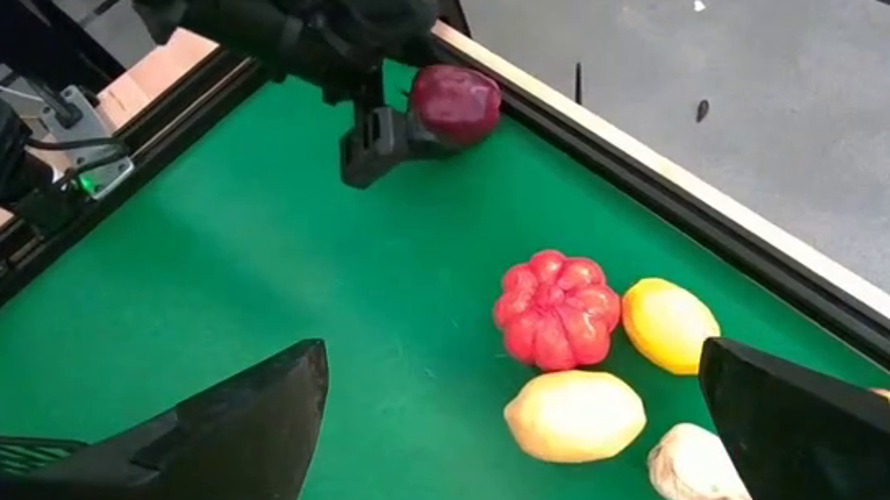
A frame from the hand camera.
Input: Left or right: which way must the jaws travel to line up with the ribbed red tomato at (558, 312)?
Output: right
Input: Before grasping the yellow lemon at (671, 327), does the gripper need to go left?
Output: no
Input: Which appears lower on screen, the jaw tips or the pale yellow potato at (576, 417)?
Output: the pale yellow potato at (576, 417)
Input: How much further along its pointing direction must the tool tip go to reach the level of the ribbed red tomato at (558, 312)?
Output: 20.3 centimeters
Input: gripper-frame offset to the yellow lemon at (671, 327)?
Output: right by 10.9 centimeters, down by 8.8 centimeters and forward by 19.3 centimeters
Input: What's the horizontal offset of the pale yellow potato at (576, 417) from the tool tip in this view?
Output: right by 4.9 centimeters
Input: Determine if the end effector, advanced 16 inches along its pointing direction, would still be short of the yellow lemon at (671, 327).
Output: no
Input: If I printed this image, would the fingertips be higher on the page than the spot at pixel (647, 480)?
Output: yes
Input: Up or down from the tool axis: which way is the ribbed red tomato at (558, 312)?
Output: down
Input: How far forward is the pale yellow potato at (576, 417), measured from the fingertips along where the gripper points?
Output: 16.0 centimeters
